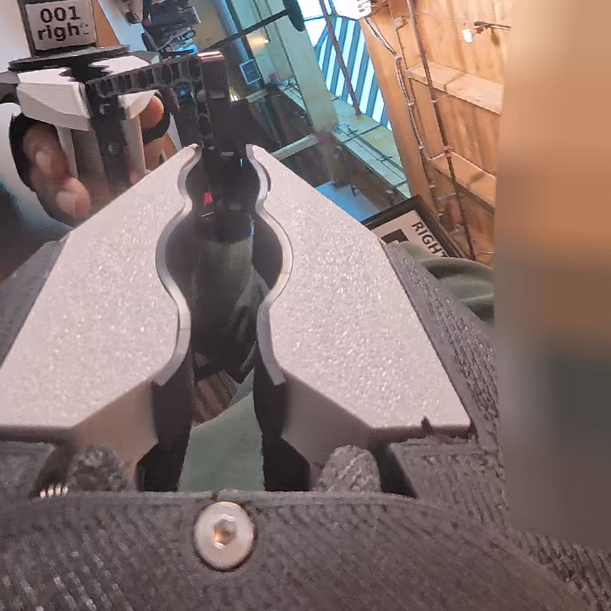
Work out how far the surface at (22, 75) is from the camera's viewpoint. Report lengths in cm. 21.2
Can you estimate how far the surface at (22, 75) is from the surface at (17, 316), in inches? 8.0
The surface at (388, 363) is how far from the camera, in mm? 79
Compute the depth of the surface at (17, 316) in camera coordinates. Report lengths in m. 0.075
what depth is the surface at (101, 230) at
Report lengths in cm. 9.2
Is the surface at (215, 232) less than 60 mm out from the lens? No.
